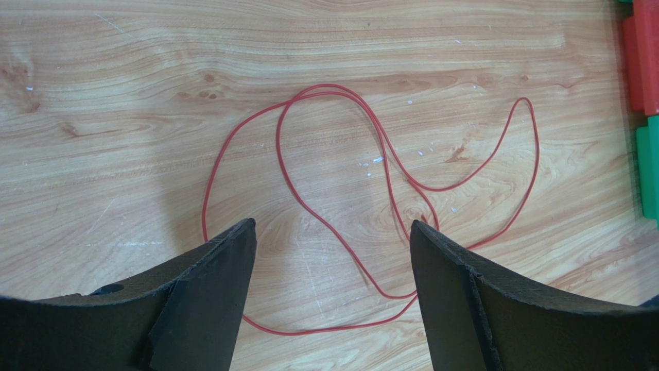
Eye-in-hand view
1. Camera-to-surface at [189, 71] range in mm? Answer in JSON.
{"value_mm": 199}
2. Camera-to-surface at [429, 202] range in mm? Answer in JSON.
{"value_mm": 261}
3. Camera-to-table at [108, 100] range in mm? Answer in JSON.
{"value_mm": 182}
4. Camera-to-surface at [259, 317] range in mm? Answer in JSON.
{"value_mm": 210}
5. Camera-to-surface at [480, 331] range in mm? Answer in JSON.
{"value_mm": 77}
